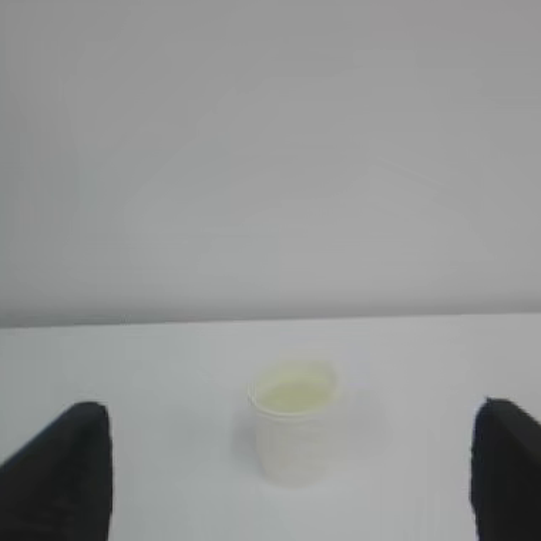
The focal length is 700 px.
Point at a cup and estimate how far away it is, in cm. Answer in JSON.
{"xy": [293, 395], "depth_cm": 56.2}
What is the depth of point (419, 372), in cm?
68.3
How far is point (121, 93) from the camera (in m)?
0.651
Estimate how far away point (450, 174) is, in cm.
70.6
